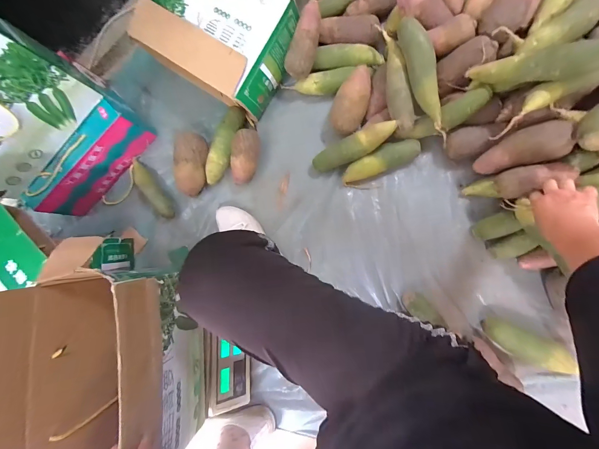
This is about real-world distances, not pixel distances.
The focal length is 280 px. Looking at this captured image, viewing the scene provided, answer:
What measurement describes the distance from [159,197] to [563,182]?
90.6 centimetres

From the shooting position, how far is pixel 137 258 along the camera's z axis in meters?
0.80

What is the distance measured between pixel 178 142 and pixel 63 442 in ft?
2.04

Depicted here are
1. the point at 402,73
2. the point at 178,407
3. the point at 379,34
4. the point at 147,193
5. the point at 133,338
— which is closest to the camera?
the point at 133,338

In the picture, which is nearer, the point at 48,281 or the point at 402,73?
the point at 48,281

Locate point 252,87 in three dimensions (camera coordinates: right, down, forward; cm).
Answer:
(-11.3, -33.0, 66.5)

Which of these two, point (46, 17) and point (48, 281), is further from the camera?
point (46, 17)

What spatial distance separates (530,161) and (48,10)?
1198mm

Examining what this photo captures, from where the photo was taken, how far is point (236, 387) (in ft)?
2.29

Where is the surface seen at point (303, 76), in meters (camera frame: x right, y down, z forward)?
(0.010, -0.377, 0.702)

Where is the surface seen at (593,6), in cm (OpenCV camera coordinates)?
(57.8, -42.9, 54.3)

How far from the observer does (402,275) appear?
2.263 feet

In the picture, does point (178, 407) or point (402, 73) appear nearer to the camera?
point (178, 407)

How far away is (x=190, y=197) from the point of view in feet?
2.53

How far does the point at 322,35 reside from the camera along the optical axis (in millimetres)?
717

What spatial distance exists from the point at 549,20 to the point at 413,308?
2.155 feet

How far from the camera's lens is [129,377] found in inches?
15.60

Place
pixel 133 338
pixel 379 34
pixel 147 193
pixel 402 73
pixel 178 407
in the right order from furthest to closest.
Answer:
pixel 147 193, pixel 379 34, pixel 402 73, pixel 178 407, pixel 133 338

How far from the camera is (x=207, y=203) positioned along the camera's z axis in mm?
788

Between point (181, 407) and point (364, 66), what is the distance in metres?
0.82

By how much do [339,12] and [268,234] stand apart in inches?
24.73

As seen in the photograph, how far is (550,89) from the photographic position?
0.51 meters

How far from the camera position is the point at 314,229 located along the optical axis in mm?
729
